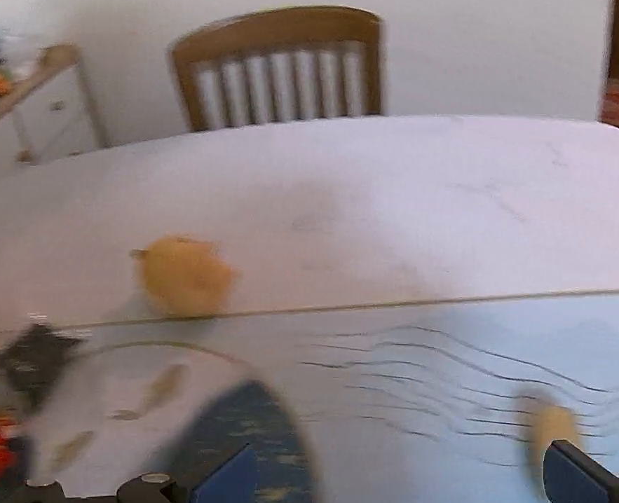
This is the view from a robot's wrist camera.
Query: How long would a straight line from pixel <435, 43> to pixel <574, 36> be in centimetres? Format: JSON
Result: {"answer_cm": 33.6}
Query: How far is pixel <574, 36> beyond pixel <215, 160> as seen from the camera in centimetres? Format: JSON
Result: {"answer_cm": 53.4}
Query: What's the additional depth of pixel <533, 80> compared with pixel <86, 442> in centimetres? Format: JSON
Result: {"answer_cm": 87.3}
Query: Give me the range from the camera to pixel <188, 270>. Give it in centimetres. Format: JSON
Result: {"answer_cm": 31.5}
Query: If you measured from the camera, would pixel <395, 292> or pixel <435, 43> be closer? Format: JSON
Result: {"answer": "pixel <395, 292>"}
